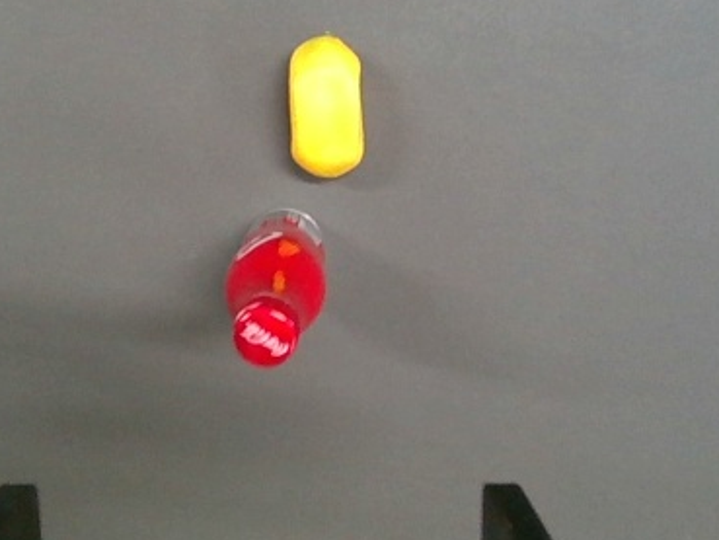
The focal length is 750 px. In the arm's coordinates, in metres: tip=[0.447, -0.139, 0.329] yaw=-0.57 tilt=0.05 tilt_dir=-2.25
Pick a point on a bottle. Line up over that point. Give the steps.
Bottle: at (275, 283)
Going straight down, the gripper lands at: (281, 289)
Offset right in the image ≈ -0.003 m
Offset up in the image ≈ -0.001 m
Image right, in the arm's axes = (cos(yaw), sin(yaw)) = (cos(-0.57), sin(-0.57)) = (0.842, -0.540)
Image up, in the arm's axes = (-sin(yaw), cos(yaw)) = (0.540, 0.842)
Move = offset right · image right + offset up · image up = -0.003 · (0.842, -0.540) + (-0.001) · (0.540, 0.842) = (-0.003, 0.001) m
Goal = tip + move = (0.447, -0.139) + (-0.003, 0.001) = (0.444, -0.138) m
Distance to move = √((-0.003)² + 0.001²) = 0.003 m
Lined up already (within 0.02 m)? 0.003 < 0.02, so yes
